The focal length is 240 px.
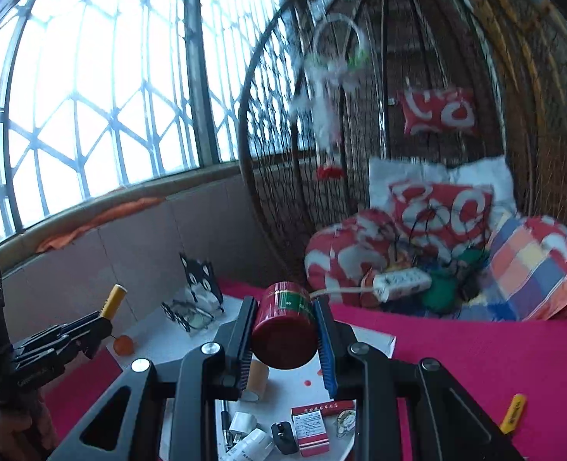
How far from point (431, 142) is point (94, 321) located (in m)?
1.078

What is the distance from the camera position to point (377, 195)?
0.797 meters

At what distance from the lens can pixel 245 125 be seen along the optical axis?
1.718 ft

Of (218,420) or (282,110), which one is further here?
(282,110)

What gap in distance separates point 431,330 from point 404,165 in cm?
66.8

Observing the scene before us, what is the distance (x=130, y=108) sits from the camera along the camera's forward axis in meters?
0.596

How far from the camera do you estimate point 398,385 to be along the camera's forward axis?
58 mm

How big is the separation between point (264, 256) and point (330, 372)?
80.3 cm

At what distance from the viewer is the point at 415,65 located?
641 millimetres

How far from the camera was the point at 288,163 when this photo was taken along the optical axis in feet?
2.271

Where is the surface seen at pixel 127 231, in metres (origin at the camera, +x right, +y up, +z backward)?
(-0.342, 0.002, -0.446)

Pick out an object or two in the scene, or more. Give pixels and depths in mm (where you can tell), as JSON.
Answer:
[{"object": "red card box", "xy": [309, 430], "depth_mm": 190}, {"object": "tape roll", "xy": [257, 381], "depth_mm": 263}, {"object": "dark red round tin", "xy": [285, 327], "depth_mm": 88}, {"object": "wicker hanging chair", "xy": [519, 133]}]

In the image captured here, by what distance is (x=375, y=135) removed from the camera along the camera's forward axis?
846mm

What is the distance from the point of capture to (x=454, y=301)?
1.277 ft

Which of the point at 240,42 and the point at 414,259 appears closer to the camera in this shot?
the point at 414,259

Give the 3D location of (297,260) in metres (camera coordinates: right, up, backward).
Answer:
(0.033, -0.070, -0.555)

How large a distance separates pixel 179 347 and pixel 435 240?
2.423 feet

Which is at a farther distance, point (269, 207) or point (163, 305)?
point (269, 207)
